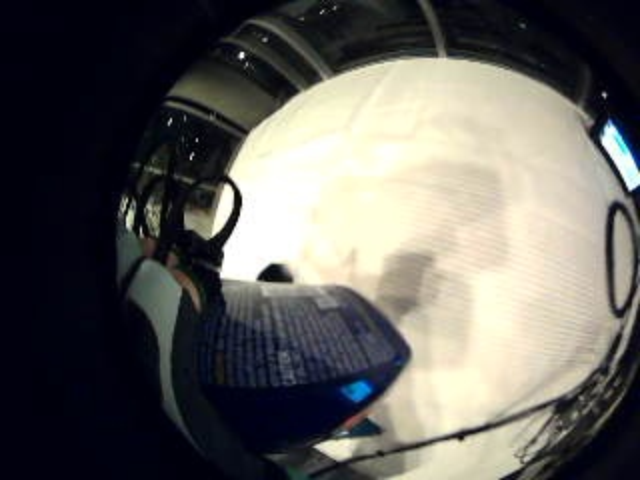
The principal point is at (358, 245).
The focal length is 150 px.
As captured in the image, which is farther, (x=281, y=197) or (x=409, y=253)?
(x=281, y=197)

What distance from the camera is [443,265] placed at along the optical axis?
0.392ft

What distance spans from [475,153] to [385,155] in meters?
0.101

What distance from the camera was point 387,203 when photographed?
15.1cm

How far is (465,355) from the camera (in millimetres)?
96

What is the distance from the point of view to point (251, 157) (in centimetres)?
39.0

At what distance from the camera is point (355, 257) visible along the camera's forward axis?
159mm

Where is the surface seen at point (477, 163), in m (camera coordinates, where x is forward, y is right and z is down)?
(0.112, 0.119, -0.083)

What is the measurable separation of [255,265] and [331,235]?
0.628 feet

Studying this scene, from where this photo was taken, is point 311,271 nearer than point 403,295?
No

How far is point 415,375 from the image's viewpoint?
0.113 meters

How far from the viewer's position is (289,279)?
190mm

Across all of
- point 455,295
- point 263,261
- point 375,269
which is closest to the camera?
point 455,295

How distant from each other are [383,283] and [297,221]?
0.150 metres

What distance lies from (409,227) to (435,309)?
0.078m

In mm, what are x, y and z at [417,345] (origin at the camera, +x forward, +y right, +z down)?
(119, 55, 93)

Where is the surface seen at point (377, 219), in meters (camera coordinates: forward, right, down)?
(0.154, 0.019, -0.027)

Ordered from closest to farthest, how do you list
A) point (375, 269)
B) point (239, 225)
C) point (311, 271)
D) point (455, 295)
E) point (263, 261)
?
1. point (455, 295)
2. point (375, 269)
3. point (311, 271)
4. point (263, 261)
5. point (239, 225)

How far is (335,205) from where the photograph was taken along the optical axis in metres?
0.181

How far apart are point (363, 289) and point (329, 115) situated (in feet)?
1.023

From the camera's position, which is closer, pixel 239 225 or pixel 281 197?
pixel 281 197

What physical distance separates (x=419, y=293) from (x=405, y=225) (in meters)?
0.064

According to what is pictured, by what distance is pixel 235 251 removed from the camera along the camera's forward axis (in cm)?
32.1
